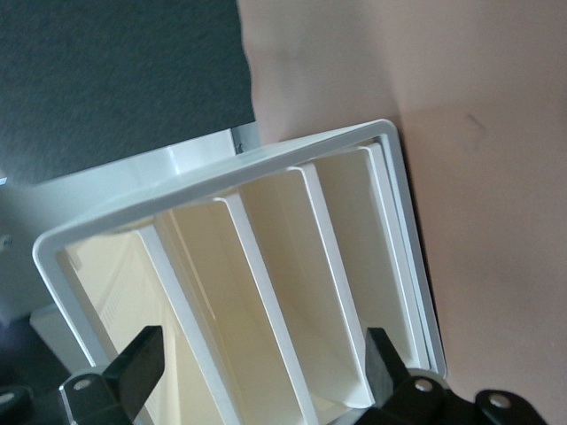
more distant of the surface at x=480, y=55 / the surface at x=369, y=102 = The surface at x=369, y=102.
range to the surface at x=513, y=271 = 240 millimeters.
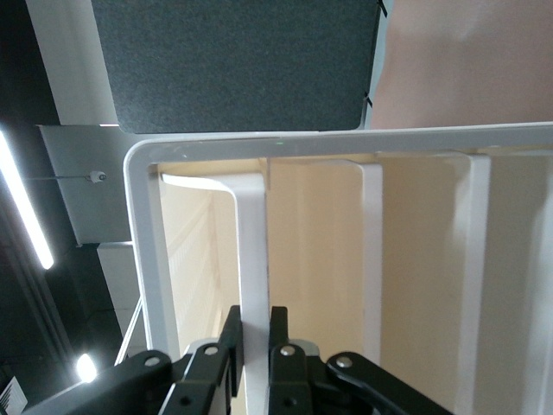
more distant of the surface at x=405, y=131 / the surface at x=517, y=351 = The surface at x=517, y=351.
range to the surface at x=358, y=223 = 211 millimeters.
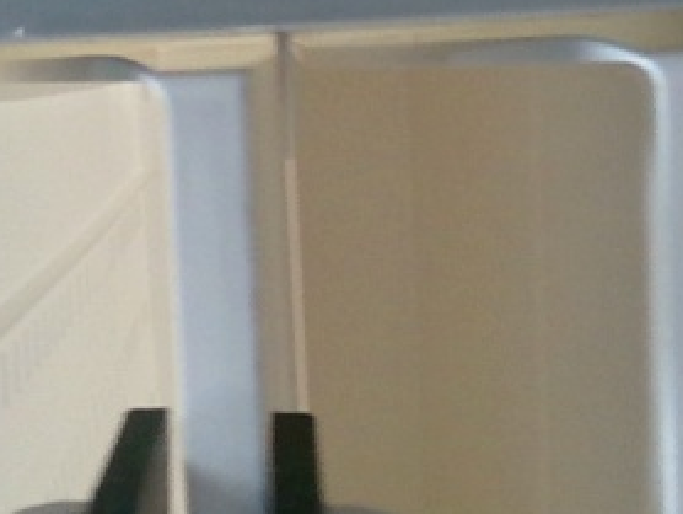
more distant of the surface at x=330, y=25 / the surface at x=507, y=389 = The surface at x=507, y=389.
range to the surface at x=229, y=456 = 144 millimeters.
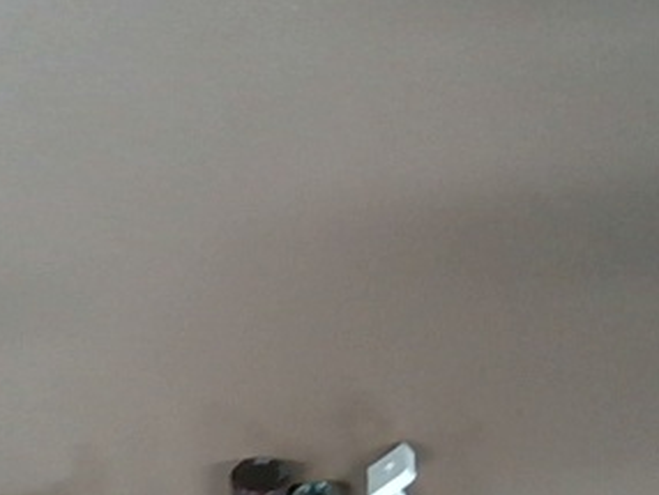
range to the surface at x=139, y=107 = 376 millimeters.
